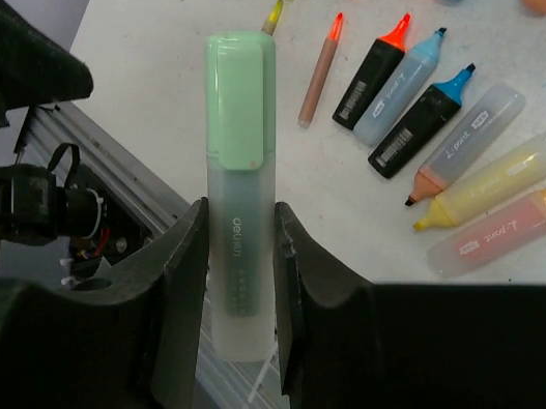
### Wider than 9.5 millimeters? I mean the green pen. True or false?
true

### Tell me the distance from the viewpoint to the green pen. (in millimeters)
127

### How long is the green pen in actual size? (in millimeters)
118

